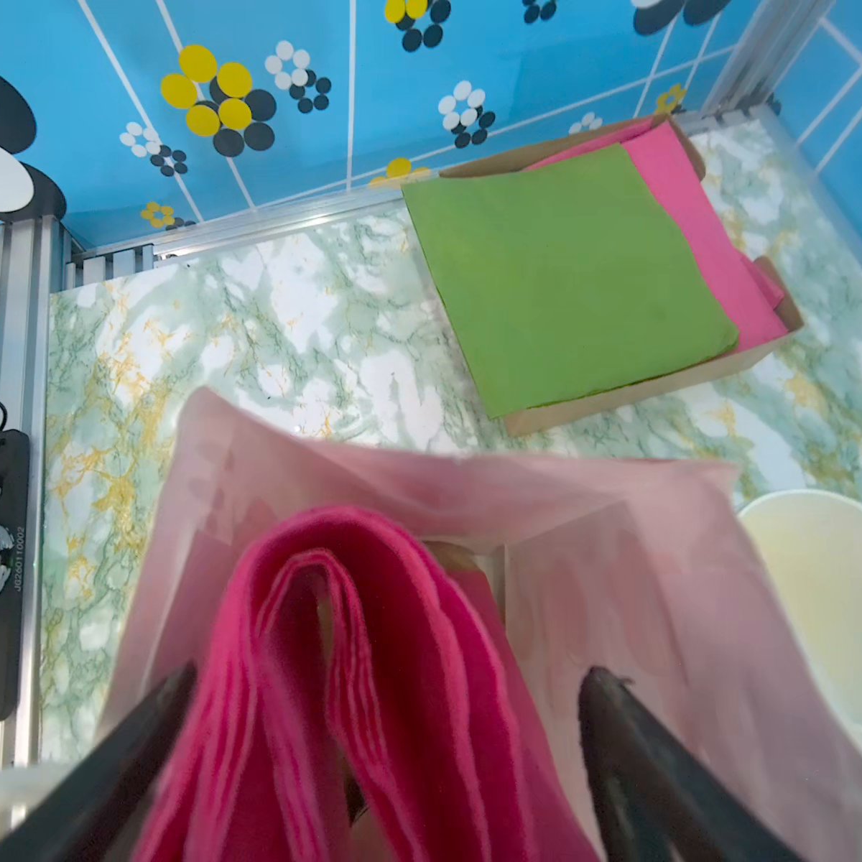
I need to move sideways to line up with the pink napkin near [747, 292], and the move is 27.1 centimeters right.
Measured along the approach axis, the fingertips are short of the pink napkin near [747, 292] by 29.7 centimeters.
